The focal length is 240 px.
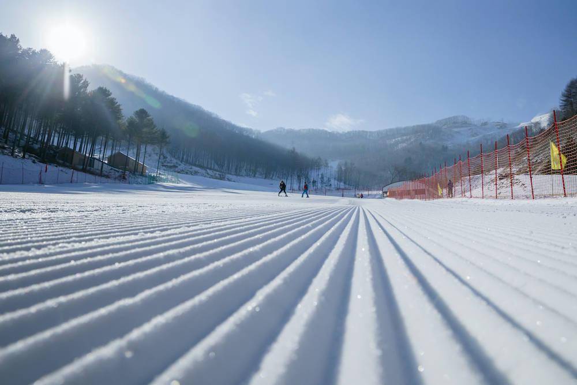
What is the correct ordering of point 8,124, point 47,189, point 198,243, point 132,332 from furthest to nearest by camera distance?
point 8,124 → point 47,189 → point 198,243 → point 132,332

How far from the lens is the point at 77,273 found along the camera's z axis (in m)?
0.90

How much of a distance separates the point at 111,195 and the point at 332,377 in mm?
8950

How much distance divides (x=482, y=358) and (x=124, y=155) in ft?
131

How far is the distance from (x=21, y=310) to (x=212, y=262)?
0.58 meters

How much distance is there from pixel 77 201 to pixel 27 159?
2316 centimetres

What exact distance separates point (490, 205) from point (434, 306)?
6681 millimetres

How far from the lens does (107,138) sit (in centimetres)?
3048

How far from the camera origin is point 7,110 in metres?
24.0

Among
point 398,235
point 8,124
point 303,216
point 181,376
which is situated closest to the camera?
point 181,376

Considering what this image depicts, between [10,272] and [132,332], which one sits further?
[10,272]

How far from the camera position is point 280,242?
1.56 m

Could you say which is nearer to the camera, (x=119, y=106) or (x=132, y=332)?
(x=132, y=332)

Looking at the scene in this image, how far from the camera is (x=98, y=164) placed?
2888 cm

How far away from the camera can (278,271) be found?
3.34 ft

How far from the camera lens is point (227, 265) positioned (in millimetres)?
1046

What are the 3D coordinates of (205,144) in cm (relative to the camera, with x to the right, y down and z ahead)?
(-2378, -1375, 6831)

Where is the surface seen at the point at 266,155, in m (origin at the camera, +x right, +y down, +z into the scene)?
(-7.25, -12.06, 77.69)

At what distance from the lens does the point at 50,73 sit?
936 inches

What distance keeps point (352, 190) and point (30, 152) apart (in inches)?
2489

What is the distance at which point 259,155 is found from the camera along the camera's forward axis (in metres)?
75.8

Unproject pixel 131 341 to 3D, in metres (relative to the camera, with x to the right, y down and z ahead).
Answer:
(-0.34, 0.32, 0.51)

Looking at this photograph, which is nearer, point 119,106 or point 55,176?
point 55,176
